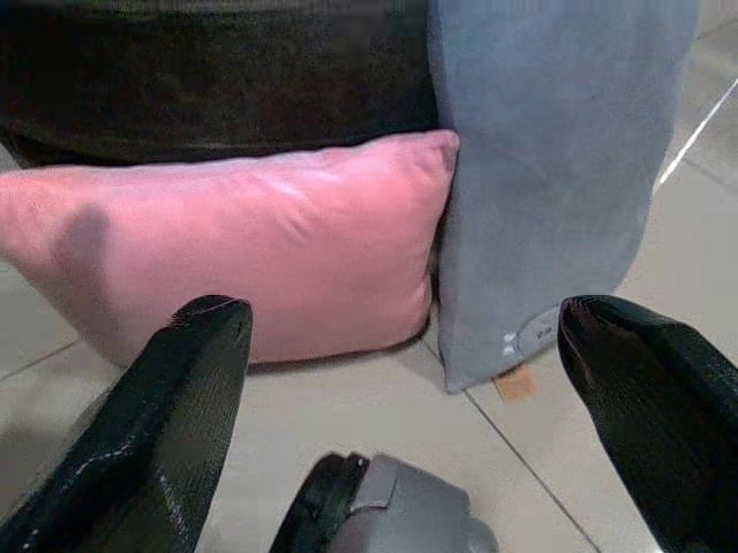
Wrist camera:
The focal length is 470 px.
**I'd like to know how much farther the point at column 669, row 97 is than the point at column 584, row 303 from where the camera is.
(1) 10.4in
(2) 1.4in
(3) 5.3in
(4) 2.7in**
(1) 10.4in

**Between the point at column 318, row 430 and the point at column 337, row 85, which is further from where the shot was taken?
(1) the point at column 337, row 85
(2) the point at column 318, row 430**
(2) the point at column 318, row 430

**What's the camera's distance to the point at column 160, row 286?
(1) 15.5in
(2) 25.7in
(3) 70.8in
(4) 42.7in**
(1) 15.5in

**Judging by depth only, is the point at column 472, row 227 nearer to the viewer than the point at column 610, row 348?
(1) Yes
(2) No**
(2) No

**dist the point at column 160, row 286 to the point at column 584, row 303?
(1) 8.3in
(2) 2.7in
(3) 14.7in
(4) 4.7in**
(3) 14.7in

